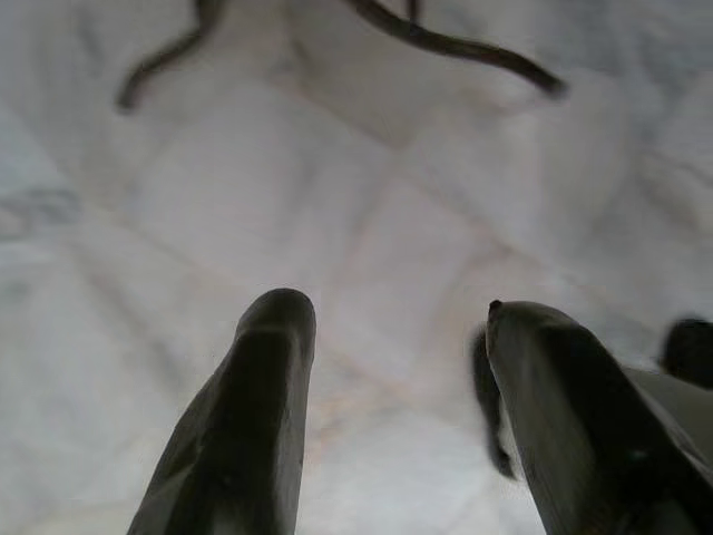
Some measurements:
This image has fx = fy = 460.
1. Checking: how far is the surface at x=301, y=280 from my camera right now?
Around 65.3 cm
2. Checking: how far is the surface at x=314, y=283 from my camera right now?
Around 64.8 cm
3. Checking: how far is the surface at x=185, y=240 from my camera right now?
Around 72.1 cm
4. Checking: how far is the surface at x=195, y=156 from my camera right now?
Around 75.3 cm
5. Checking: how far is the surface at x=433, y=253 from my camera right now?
Around 62.6 cm
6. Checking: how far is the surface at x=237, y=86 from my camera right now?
Around 76.5 cm
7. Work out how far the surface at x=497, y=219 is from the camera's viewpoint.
Around 62.2 cm
